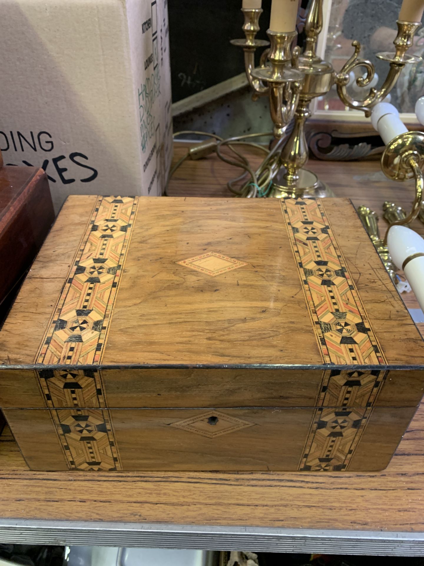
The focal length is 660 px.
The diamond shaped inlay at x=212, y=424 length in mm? 63
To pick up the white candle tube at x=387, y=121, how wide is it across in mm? 27
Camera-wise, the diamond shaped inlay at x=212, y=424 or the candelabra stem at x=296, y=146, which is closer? diamond shaped inlay
